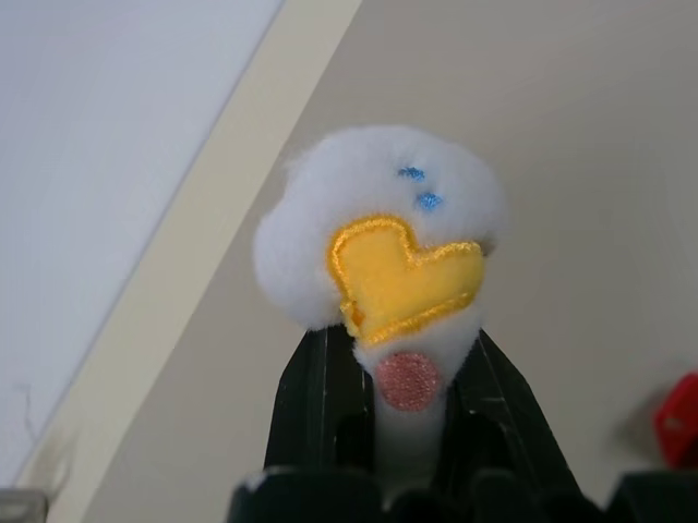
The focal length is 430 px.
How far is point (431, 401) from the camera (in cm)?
6.2
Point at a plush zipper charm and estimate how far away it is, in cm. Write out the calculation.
Location: (383, 245)
Endpoints: (255, 261), (478, 333)
Span in the image = √((478 − 255)² + (333 − 261)²) = 234 px
Real span ≈ 3.8 cm
Distance from the camera = focal length × real span ÷ span in the image = 430 × 3.8 ÷ 234 = 7.0 cm
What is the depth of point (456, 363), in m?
0.064
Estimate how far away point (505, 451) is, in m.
0.058
